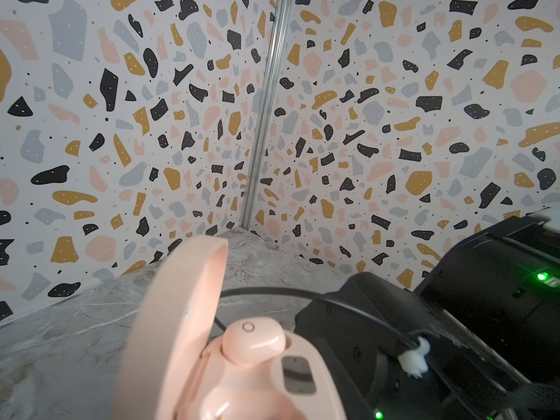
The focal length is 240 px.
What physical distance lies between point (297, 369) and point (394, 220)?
2.336 feet

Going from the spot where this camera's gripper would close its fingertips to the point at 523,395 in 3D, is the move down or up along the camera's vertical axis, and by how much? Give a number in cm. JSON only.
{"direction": "down", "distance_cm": 2.6}

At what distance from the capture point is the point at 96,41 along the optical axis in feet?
1.140

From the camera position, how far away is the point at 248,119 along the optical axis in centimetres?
74.6

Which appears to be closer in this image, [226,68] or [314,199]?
[226,68]

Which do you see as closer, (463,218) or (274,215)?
(463,218)

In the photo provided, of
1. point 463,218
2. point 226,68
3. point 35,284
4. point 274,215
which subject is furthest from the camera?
point 274,215

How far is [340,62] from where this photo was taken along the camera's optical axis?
27.53 inches

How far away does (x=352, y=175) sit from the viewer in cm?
73.6

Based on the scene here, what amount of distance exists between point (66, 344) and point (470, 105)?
91.9 centimetres

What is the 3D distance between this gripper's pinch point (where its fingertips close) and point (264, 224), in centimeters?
80.2

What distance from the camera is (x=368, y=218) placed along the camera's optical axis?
28.84 inches

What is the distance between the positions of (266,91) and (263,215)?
0.393 meters

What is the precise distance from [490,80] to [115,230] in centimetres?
88.2

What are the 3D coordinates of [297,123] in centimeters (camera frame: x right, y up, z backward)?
(5.2, 25.6, -77.4)

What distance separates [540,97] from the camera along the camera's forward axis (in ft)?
1.829

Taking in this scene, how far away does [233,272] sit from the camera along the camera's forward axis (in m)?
0.588

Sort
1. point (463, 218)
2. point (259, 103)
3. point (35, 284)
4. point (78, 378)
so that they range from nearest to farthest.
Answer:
point (78, 378) → point (35, 284) → point (463, 218) → point (259, 103)

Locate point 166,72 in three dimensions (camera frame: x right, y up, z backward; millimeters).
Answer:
(-228, 255, -463)

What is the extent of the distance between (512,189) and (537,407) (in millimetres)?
646

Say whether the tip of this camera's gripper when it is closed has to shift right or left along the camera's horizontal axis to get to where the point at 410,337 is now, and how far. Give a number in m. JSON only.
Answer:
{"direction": "right", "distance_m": 0.061}

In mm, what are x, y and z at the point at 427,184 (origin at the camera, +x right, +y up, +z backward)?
(388, 62, -661)

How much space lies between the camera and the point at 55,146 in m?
0.335

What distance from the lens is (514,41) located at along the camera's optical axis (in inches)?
22.13

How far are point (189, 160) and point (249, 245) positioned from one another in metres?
0.304

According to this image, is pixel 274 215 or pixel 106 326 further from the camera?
pixel 274 215

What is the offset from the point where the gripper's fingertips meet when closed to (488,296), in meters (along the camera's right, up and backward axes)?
(0.126, 0.009, -0.050)
